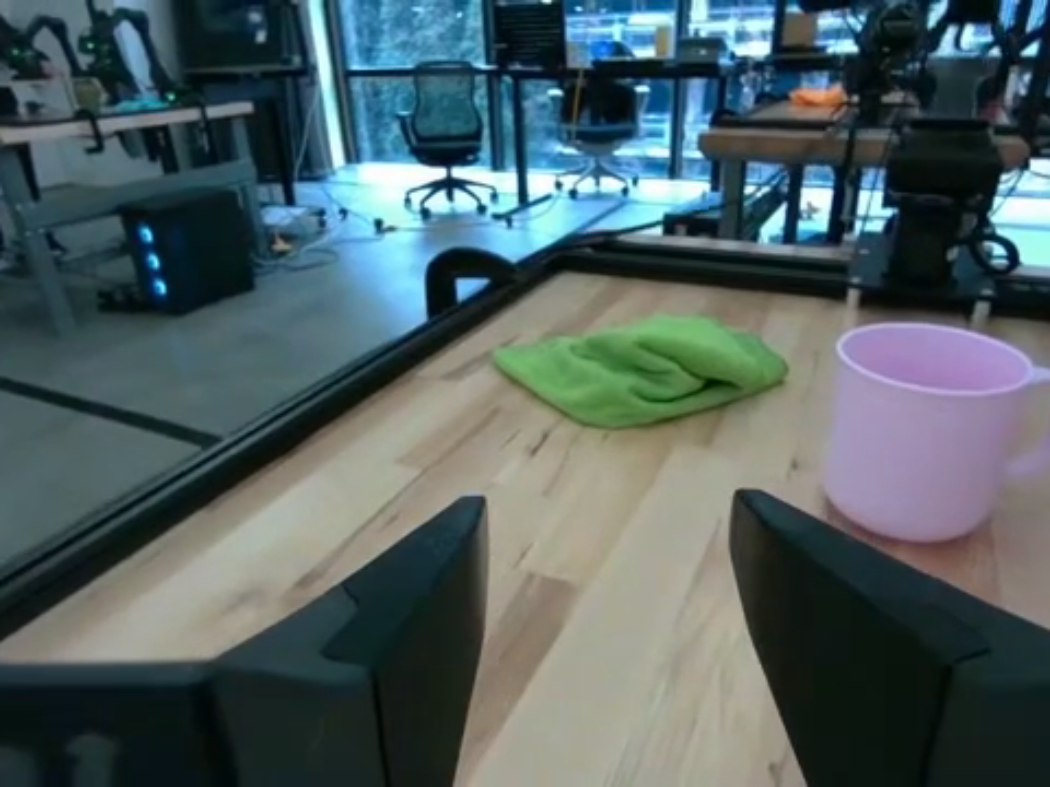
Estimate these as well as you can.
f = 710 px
Q: Grasp planning: width of the green cloth? No need to be exact.
A: around 66 mm
Q: How long is the green cloth? No need to be exact.
A: around 170 mm
Q: Along the viewing direction, how far away is the green cloth? No need to be exact.
A: around 475 mm
